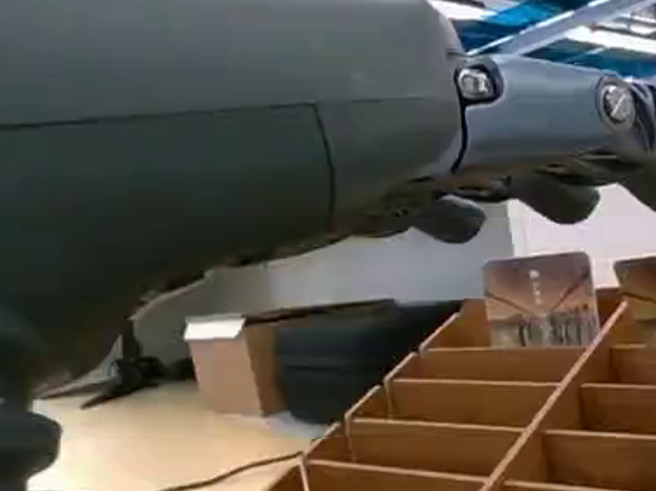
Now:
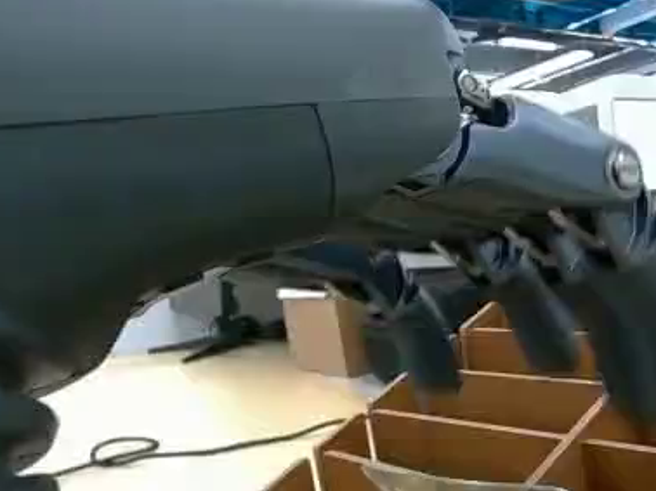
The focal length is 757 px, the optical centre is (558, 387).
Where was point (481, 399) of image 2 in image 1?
[410, 448]
